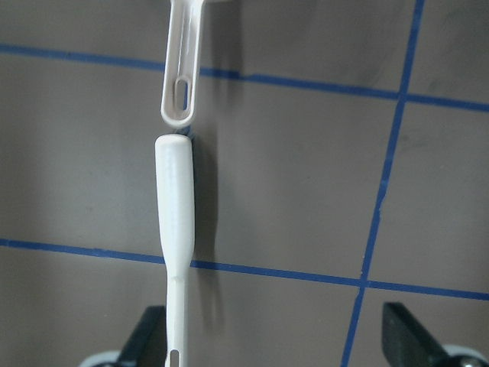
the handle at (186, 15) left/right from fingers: left 7.0 centimetres
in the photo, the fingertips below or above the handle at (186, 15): below
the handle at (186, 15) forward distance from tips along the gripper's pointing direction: 19.4 centimetres
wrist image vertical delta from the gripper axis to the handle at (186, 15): up 20.1 centimetres
